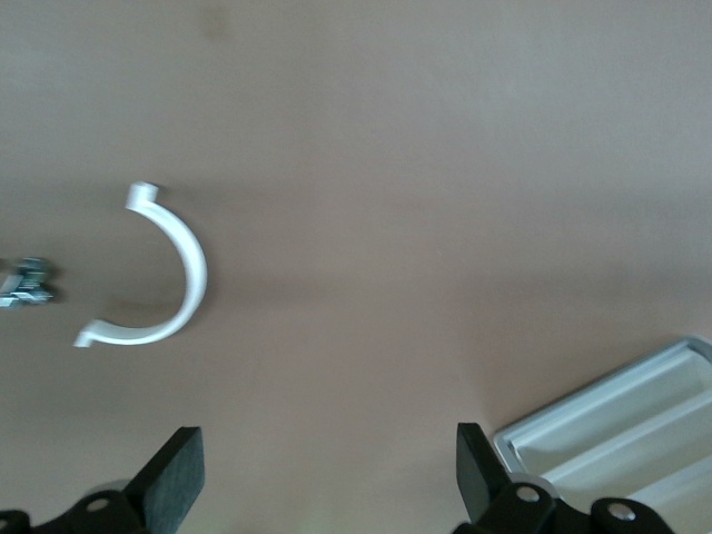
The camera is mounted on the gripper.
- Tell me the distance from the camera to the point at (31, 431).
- 52 centimeters
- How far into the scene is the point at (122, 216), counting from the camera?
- 44 centimeters
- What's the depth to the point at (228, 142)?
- 42 centimeters
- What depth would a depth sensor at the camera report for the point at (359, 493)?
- 58 centimeters
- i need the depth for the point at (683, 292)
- 51 centimeters
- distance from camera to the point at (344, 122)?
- 42 centimeters
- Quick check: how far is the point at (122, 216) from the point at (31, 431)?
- 30 centimeters
